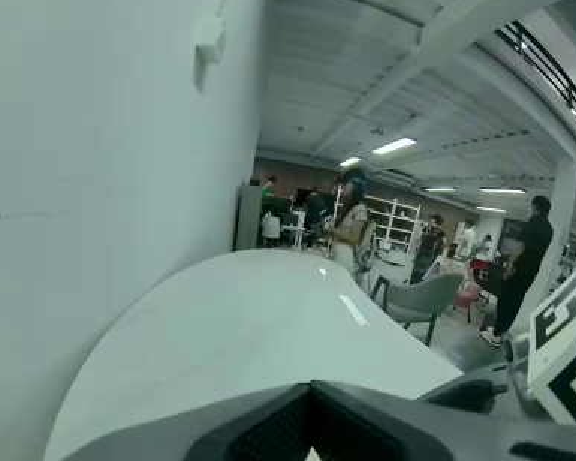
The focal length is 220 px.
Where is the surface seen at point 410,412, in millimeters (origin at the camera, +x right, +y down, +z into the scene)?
(39, 57, 51)

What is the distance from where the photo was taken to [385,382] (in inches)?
9.98

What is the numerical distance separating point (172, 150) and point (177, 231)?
0.201 meters

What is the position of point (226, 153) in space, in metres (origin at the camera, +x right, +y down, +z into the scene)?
(-0.277, -0.353, 1.022)

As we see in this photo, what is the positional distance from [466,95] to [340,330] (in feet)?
10.364

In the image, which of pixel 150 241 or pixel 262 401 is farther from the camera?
pixel 150 241

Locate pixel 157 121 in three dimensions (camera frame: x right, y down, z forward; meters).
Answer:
(-0.240, -0.207, 0.387)

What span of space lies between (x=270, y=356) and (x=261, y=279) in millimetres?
319

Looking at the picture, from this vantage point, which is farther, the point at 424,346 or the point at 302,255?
the point at 302,255

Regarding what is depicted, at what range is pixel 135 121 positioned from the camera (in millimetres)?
318

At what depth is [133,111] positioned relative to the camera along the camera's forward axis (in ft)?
1.005

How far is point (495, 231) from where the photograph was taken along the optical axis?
4302 millimetres

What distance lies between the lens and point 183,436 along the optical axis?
46 millimetres

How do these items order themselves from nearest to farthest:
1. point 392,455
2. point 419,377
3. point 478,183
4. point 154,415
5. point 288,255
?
point 392,455 < point 154,415 < point 419,377 < point 288,255 < point 478,183

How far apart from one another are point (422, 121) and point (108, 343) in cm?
410.1

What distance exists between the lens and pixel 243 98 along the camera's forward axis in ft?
3.734

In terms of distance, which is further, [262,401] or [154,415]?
[154,415]

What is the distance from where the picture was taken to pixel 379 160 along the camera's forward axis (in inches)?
184.32

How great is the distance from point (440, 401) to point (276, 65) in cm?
319.7

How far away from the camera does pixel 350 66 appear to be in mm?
2285

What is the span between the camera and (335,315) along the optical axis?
0.450 metres

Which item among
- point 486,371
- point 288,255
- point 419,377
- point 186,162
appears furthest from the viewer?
point 288,255
